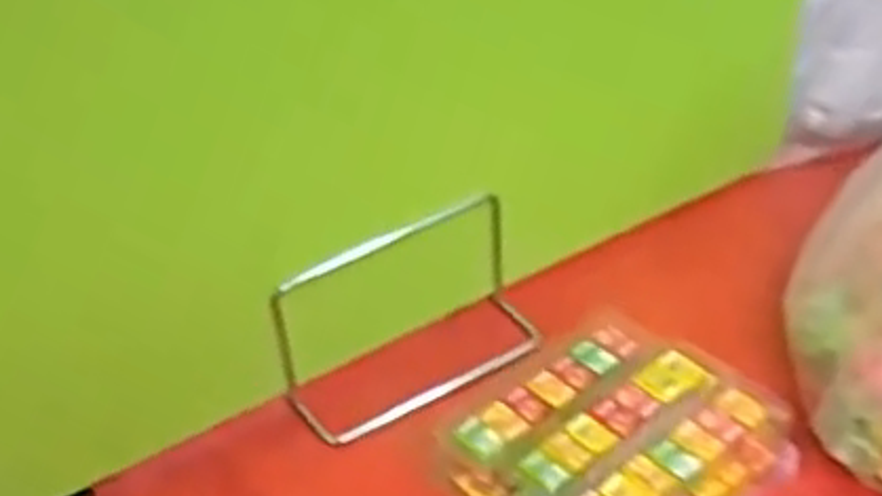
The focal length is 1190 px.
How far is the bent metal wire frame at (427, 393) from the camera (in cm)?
67.7
